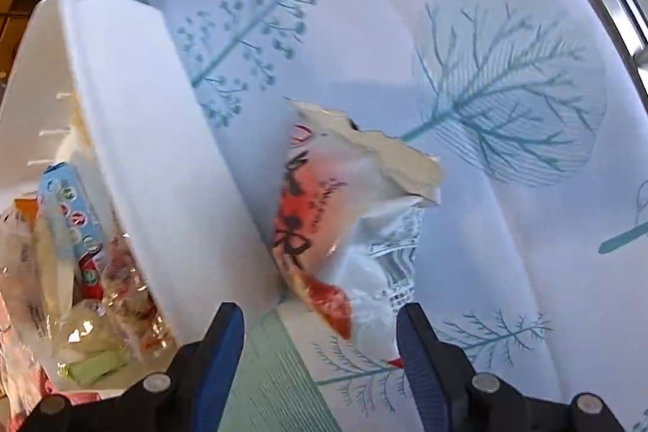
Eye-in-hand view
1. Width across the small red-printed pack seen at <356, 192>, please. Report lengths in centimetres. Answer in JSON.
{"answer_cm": 6.1}
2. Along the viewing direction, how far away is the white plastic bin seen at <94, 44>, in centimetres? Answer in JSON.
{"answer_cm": 15.2}
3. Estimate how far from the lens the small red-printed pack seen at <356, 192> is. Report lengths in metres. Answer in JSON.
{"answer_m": 0.123}
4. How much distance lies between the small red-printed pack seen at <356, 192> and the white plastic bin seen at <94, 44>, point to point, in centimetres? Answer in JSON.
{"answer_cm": 15.5}
